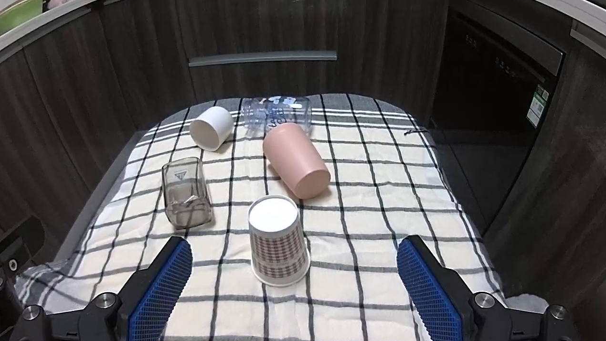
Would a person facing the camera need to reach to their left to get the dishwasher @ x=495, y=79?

yes

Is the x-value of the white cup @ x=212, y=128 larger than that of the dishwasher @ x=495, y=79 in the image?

no

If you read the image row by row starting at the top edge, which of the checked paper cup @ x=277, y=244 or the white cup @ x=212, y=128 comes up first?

the white cup

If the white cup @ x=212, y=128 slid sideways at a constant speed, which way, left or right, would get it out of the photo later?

right

